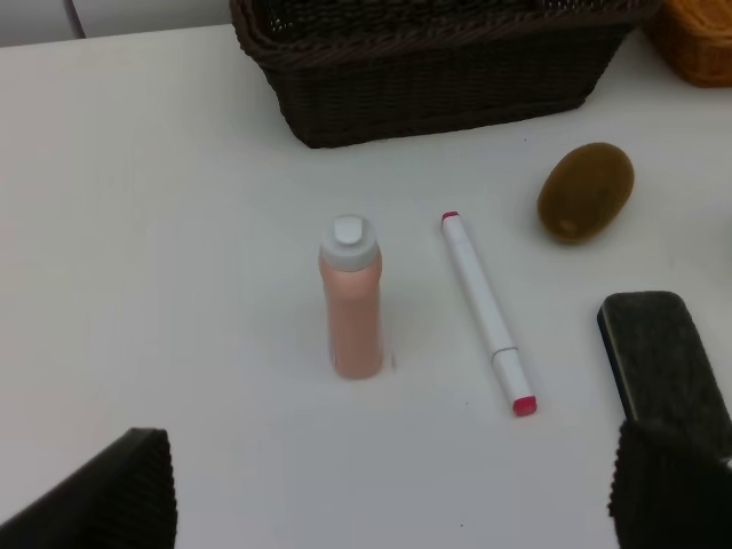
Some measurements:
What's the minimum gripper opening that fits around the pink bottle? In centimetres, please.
The pink bottle: about 3.0 centimetres.
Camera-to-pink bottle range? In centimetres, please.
Depth: 36.7 centimetres.
